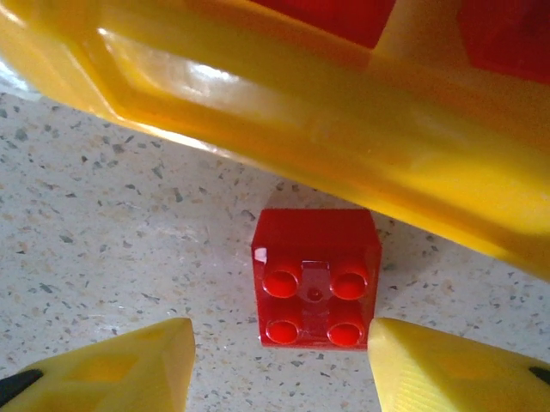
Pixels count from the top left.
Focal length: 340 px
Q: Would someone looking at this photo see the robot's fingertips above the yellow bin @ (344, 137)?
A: no
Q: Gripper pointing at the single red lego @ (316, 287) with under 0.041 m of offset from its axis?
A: yes
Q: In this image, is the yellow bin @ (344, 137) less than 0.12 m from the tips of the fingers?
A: yes
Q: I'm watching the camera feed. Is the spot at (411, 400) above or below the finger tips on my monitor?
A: below
